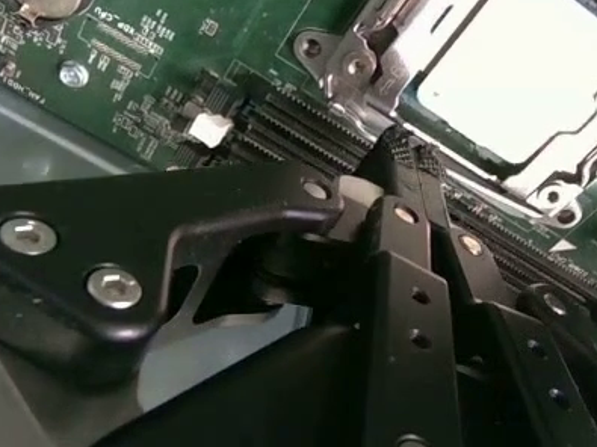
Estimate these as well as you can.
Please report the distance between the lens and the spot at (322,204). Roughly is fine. 11cm.
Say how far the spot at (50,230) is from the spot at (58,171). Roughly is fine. 11cm.
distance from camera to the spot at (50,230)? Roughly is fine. 8cm.
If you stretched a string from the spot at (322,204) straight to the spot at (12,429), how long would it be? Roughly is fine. 6cm.
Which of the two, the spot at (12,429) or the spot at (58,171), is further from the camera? The spot at (58,171).
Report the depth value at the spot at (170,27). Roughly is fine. 16cm.
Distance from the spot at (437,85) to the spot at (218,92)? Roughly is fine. 6cm.
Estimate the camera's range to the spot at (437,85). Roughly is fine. 15cm.
